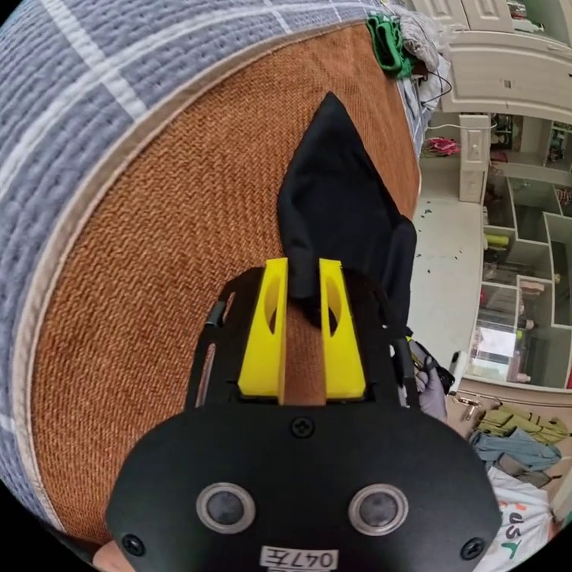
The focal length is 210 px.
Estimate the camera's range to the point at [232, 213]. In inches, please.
6.8 inches
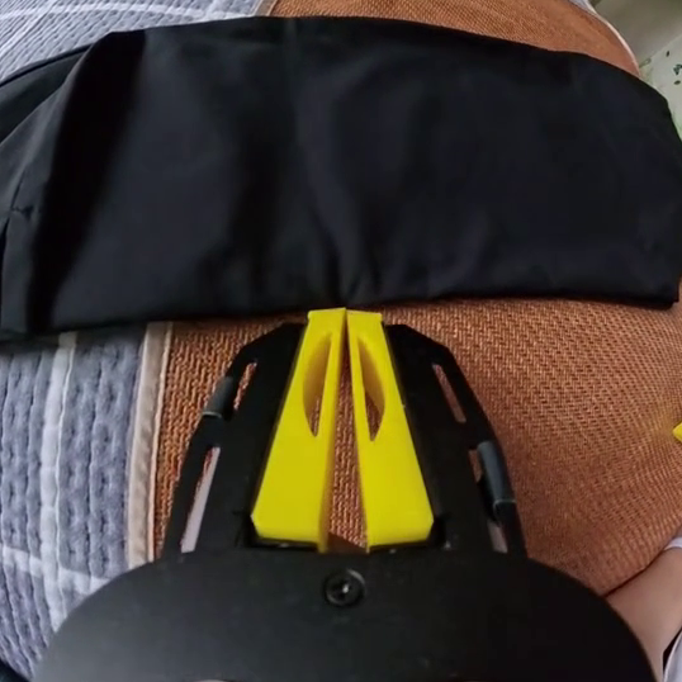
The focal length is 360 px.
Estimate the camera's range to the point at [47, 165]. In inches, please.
6.2 inches
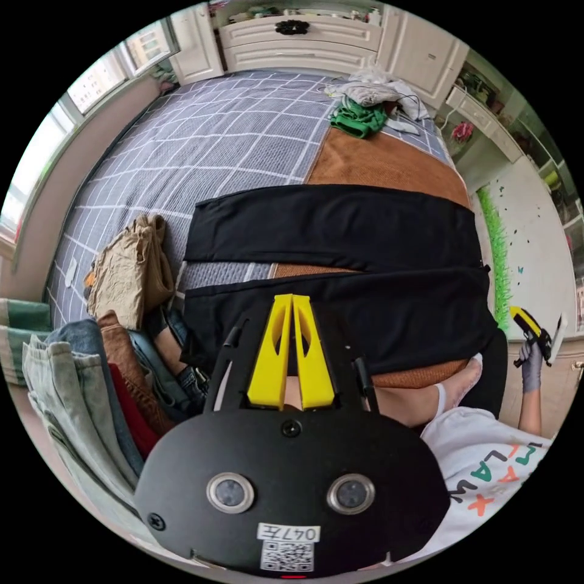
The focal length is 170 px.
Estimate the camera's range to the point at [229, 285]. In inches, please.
16.7 inches
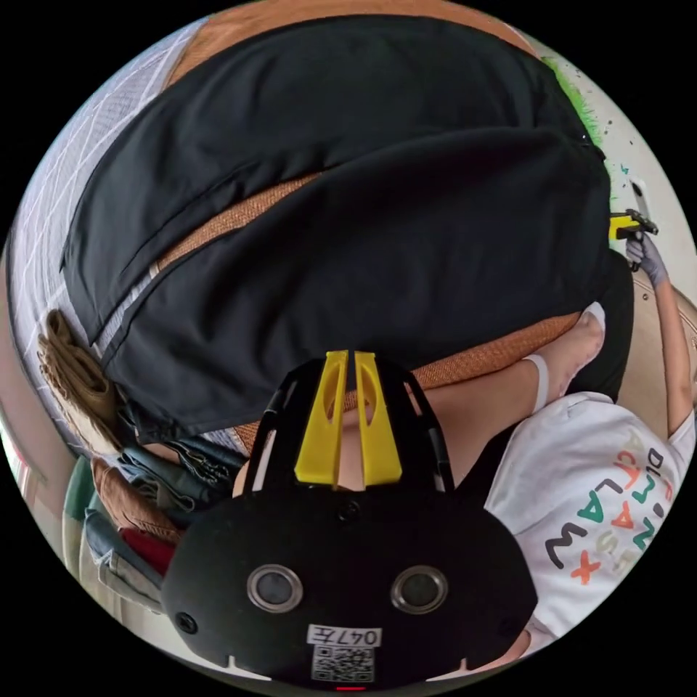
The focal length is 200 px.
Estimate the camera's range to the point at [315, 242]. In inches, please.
9.2 inches
